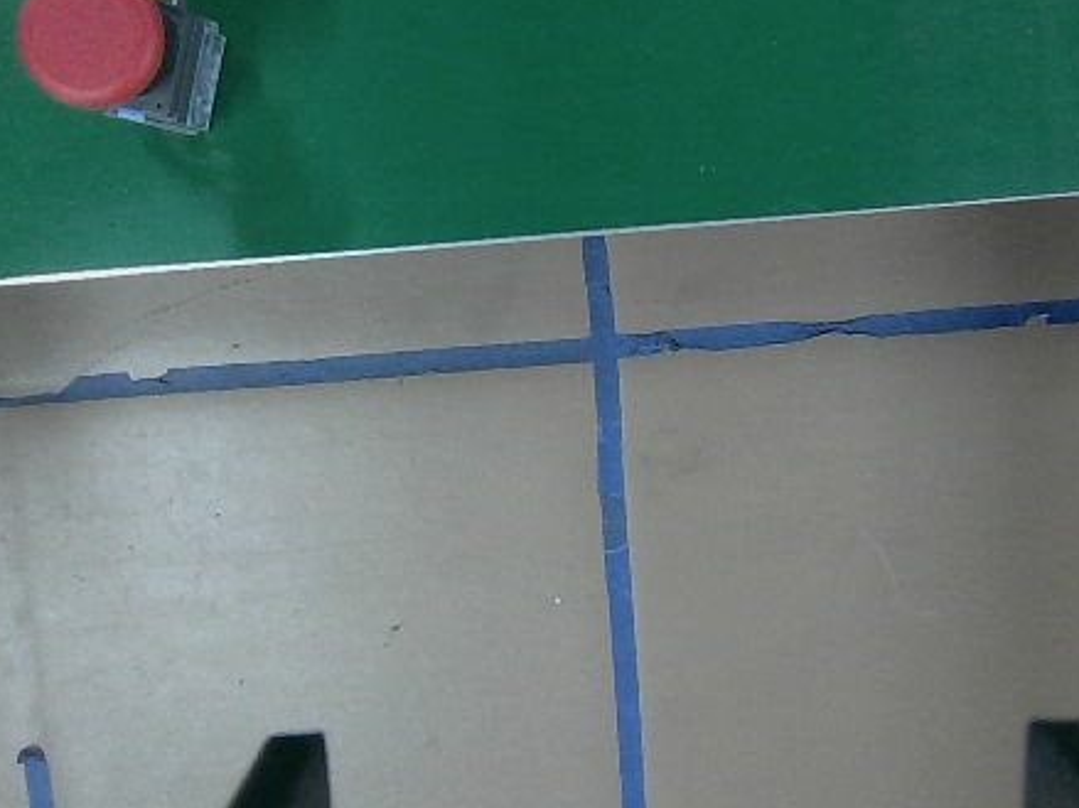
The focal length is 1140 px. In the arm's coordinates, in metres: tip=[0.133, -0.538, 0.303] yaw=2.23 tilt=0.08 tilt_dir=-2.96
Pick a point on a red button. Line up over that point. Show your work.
Red button: at (97, 38)
Where the gripper would land: (590, 449)
Error right in the image: about -0.137 m
Error up in the image: about 0.137 m
Image right, in the arm's axes = (cos(yaw), sin(yaw)) = (cos(2.23), sin(2.23)) = (-0.612, 0.790)
Image up, in the arm's axes = (-sin(yaw), cos(yaw)) = (-0.790, -0.612)
Move = error right * image right + error up * image up = -0.137 * (-0.612, 0.790) + 0.137 * (-0.790, -0.612) = (-0.024, -0.192) m
Goal = tip + move = (0.133, -0.538) + (-0.024, -0.192) = (0.109, -0.730) m
Distance to move = sqrt((-0.024)^2 + (-0.192)^2) = 0.193 m
Already lined up (within 0.02 m)? 0.193 >= 0.02, so no
